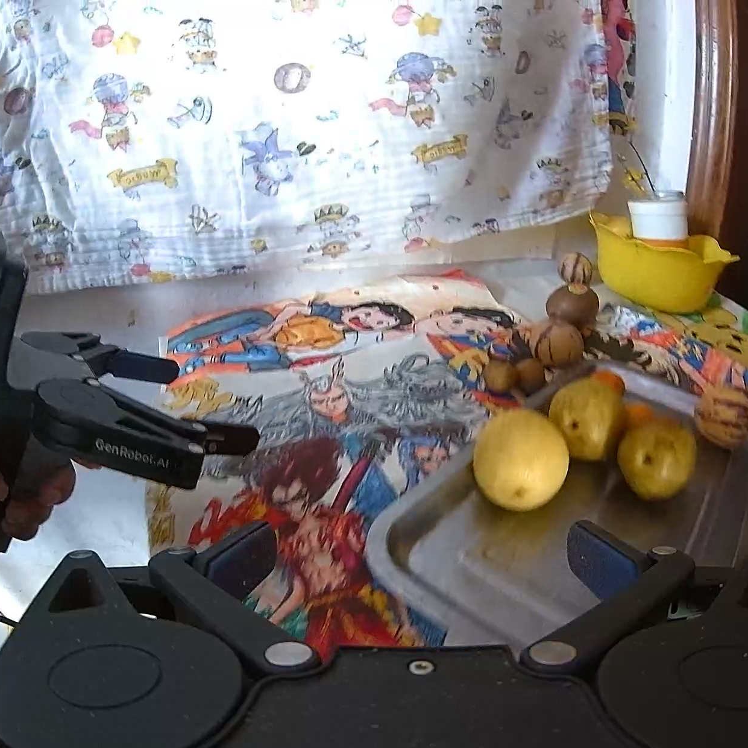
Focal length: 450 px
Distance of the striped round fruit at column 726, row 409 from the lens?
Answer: Depth: 28.1 cm.
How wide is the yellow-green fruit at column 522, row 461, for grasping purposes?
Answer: Roughly 5.5 cm.
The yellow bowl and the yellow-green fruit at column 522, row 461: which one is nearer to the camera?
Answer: It's the yellow-green fruit.
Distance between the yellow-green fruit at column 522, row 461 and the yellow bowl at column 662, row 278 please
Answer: 40.4 cm or so.
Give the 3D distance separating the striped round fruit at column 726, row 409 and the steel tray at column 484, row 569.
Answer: Around 21.9 cm.
